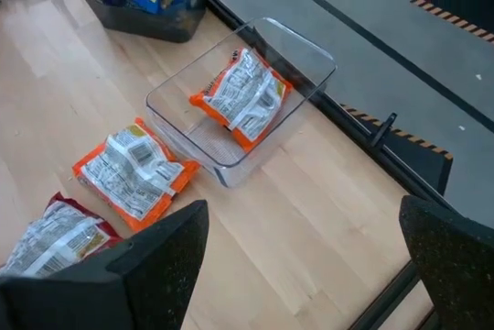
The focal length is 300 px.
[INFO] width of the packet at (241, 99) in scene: 10 centimeters
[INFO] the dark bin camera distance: 53 centimeters
